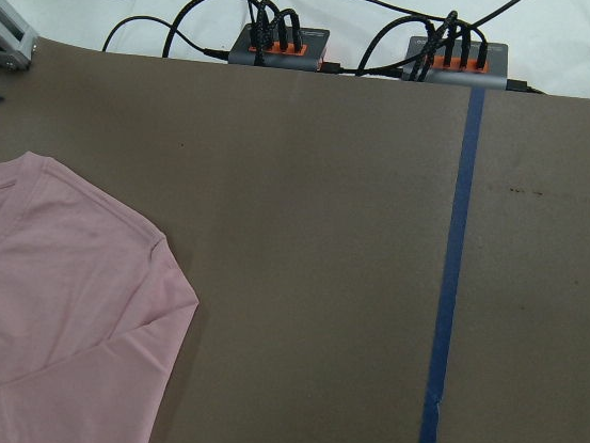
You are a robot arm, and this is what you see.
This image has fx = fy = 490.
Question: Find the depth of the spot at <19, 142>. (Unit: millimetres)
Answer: 415

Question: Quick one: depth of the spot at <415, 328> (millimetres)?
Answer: 318

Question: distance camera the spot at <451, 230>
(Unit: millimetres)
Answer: 335

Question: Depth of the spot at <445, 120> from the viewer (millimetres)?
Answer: 362

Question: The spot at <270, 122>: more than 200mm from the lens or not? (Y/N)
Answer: Y

